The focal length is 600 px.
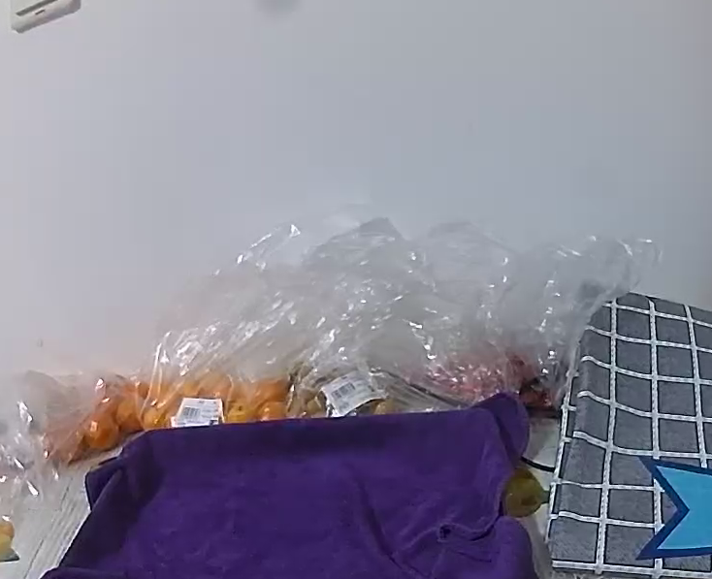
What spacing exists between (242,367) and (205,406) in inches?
2.30

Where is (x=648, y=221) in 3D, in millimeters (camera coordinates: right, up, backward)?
(336, 95, -647)

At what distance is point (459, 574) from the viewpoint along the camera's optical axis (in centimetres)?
35.3

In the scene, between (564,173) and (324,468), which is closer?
(324,468)

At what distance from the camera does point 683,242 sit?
652mm

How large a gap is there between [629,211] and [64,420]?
2.171 feet

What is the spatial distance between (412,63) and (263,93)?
0.158m

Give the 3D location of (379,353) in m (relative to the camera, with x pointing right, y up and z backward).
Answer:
(0.023, -0.062, -0.579)

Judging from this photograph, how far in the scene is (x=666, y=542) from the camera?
12.88 inches

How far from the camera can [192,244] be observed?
26.27 inches

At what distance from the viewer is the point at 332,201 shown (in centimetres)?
65.3

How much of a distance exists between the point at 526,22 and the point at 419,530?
20.67 inches

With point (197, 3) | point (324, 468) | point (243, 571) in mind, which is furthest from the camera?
point (197, 3)

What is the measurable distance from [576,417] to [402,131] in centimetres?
35.6

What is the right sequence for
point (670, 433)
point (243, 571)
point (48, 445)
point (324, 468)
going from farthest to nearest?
1. point (48, 445)
2. point (324, 468)
3. point (670, 433)
4. point (243, 571)

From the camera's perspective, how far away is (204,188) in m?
0.650

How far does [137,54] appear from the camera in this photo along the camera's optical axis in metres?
0.609

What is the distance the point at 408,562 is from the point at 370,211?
15.34 inches

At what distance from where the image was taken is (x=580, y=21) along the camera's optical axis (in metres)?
0.589

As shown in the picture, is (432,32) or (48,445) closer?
(48,445)

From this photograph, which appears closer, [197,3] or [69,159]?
[197,3]

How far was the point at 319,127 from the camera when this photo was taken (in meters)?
0.633

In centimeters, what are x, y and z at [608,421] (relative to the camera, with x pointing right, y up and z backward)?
(20.5, -10.3, -44.7)
